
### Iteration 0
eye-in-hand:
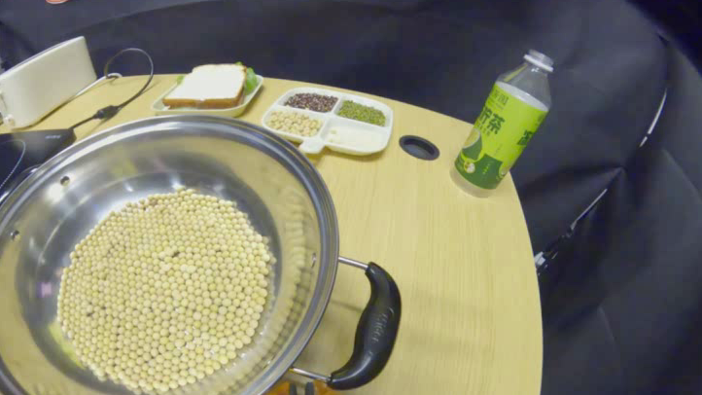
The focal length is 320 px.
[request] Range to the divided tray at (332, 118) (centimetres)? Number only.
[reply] 40.6
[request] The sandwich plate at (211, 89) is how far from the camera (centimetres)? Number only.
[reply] 39.9
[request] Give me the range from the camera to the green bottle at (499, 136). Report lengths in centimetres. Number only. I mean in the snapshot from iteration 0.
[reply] 29.7

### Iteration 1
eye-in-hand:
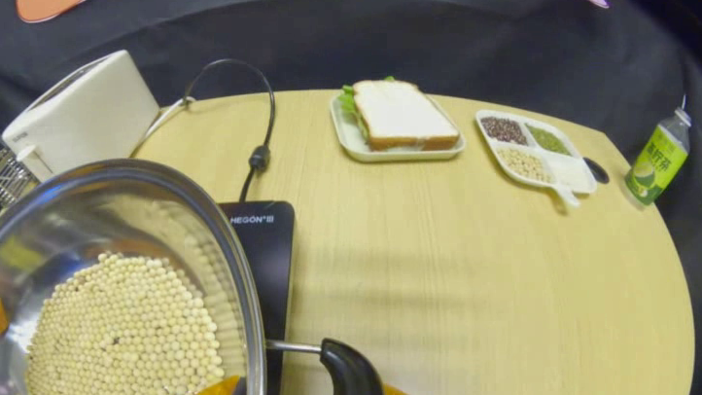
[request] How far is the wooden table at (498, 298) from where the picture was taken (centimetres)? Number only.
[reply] 23.9
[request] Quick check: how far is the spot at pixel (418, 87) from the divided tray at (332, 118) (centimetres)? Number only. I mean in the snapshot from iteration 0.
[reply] 30.4
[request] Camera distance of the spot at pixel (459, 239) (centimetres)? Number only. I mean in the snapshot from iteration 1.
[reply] 28.3
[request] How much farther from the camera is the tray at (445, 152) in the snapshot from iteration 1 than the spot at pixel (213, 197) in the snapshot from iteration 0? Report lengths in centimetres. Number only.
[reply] 9.8
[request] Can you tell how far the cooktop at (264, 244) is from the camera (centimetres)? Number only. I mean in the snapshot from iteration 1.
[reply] 20.9
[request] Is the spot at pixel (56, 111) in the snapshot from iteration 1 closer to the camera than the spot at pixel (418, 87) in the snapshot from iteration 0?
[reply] Yes.
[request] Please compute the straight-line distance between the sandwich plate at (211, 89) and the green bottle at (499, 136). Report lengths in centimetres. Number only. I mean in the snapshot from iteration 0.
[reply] 37.3
